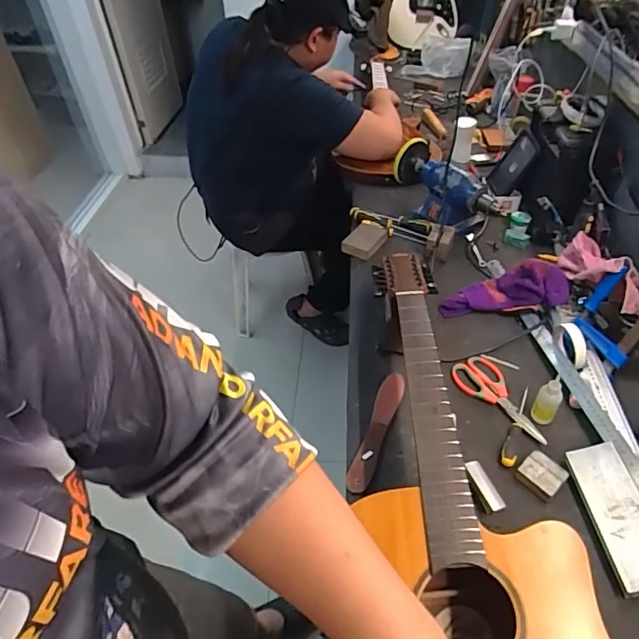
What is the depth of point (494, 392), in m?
0.84
